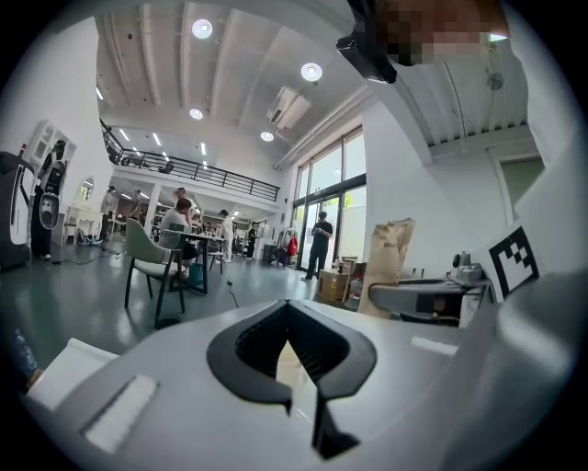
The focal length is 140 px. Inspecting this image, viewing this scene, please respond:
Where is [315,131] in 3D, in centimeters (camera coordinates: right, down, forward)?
(85.2, -361.7, 422.2)

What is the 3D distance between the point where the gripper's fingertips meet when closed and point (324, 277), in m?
2.394

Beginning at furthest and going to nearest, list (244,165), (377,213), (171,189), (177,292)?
1. (244,165)
2. (171,189)
3. (377,213)
4. (177,292)

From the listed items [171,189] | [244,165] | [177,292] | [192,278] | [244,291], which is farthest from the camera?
[244,165]

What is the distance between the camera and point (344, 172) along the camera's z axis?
3.714 m

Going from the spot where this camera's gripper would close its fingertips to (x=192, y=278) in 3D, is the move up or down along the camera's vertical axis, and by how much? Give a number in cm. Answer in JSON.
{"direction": "down", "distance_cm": 59.7}

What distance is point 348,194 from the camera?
11.662 feet

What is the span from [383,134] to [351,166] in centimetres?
127.5

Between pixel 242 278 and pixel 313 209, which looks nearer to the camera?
pixel 242 278

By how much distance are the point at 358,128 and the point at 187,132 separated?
23.185ft

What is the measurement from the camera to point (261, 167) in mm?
6629

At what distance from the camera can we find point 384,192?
233.9 centimetres

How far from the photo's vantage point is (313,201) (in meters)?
4.782

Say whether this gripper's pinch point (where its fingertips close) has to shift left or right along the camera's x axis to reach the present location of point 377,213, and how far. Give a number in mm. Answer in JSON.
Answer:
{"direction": "right", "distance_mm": 1647}

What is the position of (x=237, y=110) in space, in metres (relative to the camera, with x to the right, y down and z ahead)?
(-2.355, -5.368, 4.678)

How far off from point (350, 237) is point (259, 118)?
6009 mm

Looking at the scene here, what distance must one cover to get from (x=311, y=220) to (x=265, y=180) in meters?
3.625

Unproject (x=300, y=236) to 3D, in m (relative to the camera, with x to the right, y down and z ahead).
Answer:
(0.346, 0.123, 5.081)

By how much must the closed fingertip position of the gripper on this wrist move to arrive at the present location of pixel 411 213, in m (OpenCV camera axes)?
(1.976, -0.379, 1.768)

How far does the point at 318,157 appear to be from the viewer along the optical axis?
4.995 metres

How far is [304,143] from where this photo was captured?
193.08 inches

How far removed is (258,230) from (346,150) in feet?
17.273

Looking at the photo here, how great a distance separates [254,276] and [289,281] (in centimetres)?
83.2

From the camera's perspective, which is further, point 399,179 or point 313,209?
point 313,209

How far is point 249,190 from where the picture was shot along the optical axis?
20.735ft

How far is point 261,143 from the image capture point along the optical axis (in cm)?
623.4

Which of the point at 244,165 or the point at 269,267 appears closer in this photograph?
the point at 269,267
